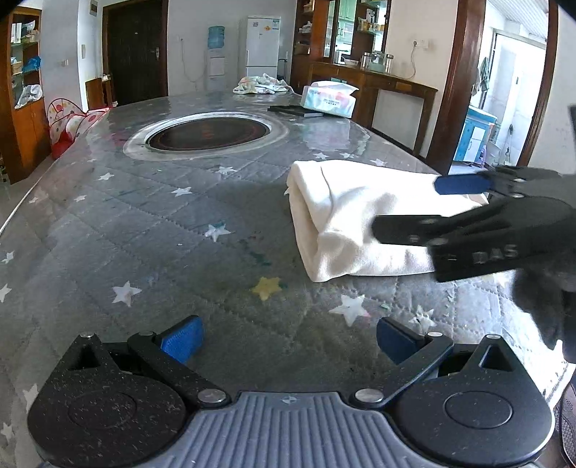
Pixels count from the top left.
Operator: The round inset cooking plate at column 208, row 133 — depth (millimetres)? No need to be exact.
Robot: 469
Operator: The tissue pack at column 328, row 101 is how far from the camera (millimetres)? No need to be exact.
Robot: 579
Operator: Depth of the white refrigerator at column 260, row 41 from the viewer (millimetres)? No need to be exact.
Robot: 3162
Operator: Which of the dark wooden door at column 134, row 50 and the long dining table at column 143, row 223 is at the front, depth-wise?
Robot: long dining table
